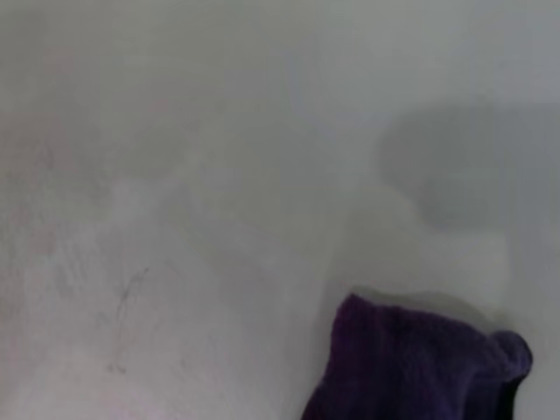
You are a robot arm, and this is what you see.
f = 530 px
In this image, the depth of the point at <92, 157> is roughly 0.23 meters.
In this image, the depth of the point at <244, 242> is roughly 0.22 meters.
In this image, the depth of the rag located at <411, 368> is roughly 0.19 meters.
